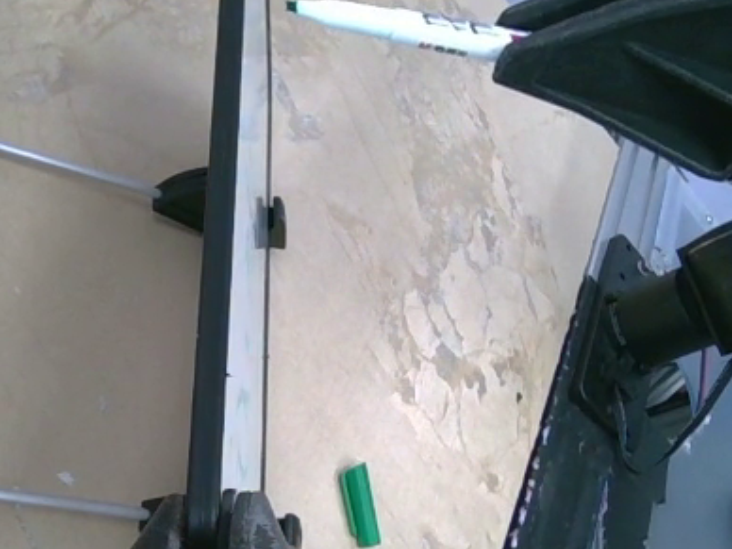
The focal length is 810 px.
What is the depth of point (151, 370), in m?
0.364
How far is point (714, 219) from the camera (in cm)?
83.7
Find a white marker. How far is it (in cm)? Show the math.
Position in the image: (455, 36)
Endpoints: (287, 5), (506, 46)
Apparent size = sqrt((506 - 287)^2 + (46 - 5)^2) = 223 px
Actual size ≈ 6.7 cm
Depth = focal length * actual size / apparent size = 810 * 6.7 / 223 = 24.3 cm
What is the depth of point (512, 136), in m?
0.642
